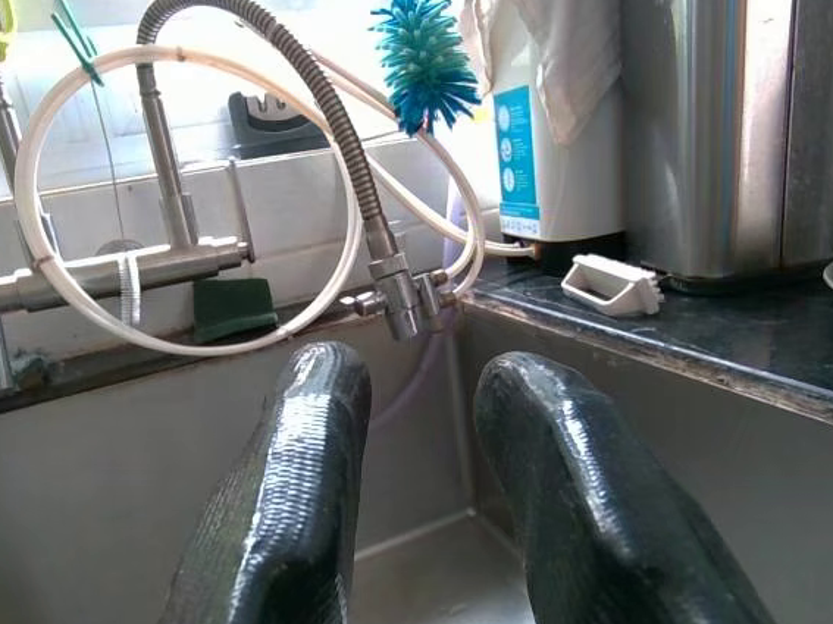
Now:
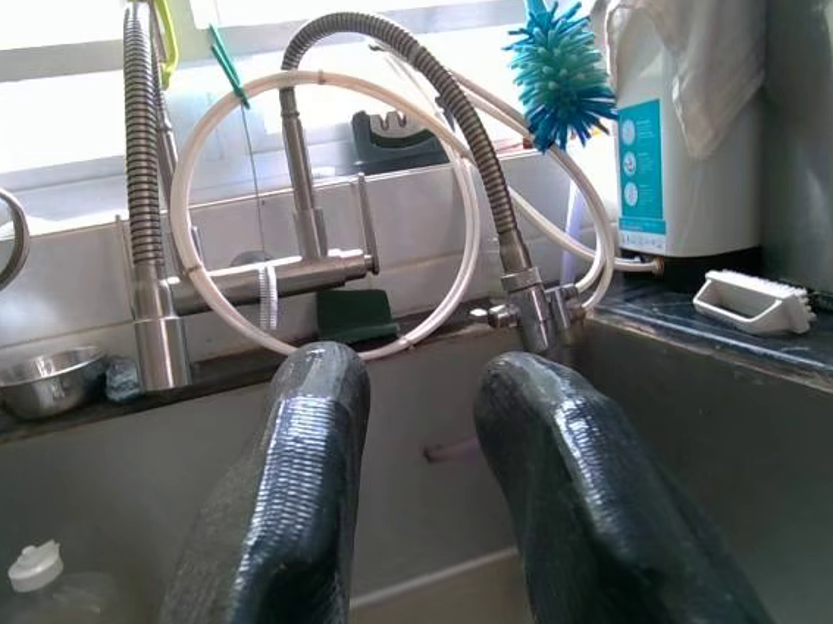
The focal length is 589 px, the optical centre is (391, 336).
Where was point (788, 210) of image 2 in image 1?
[645, 196]
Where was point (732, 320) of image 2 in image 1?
[592, 303]
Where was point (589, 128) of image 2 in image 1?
[454, 112]
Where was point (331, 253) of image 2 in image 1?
[202, 241]
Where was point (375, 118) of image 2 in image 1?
[252, 99]
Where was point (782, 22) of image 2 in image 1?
[634, 14]
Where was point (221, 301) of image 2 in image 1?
[78, 295]
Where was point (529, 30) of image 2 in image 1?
[391, 10]
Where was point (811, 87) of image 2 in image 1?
[660, 77]
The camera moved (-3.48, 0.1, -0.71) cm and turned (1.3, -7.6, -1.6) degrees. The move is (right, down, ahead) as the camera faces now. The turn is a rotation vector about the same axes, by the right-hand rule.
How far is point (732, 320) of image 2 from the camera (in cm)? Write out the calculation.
Match in image 1: (592, 303)
Lens distortion: small
With the camera's turn undone = (592, 303) rotated by (-1.3, 7.6, 1.6) degrees = (684, 322)
Parallax in x = 684 - 732 = -48 px
Pixels from centre = 684 - 391 = 293 px
Depth = (focal length * move right - pixels from centre * move ahead) / parallax = (589 * (-3.48) - 293 * (-0.71)) / (-48) = (-2049.72 - (-208.03)) / (-48) = -1841.69 / (-48) = 38.4 cm
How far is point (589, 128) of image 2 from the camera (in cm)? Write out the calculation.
Match in image 1: (454, 112)
Lens distortion: small
With the camera's turn undone = (454, 112) rotated by (-1.3, 7.6, 1.6) degrees = (540, 125)
Parallax in x = 540 - 589 = -49 px
Pixels from centre = 540 - 391 = 149 px
Depth = (focal length * move right - pixels from centre * move ahead) / parallax = (589 * (-3.48) - 149 * (-0.71)) / (-49) = (-2049.72 - (-105.79)) / (-49) = -1943.93 / (-49) = 39.7 cm
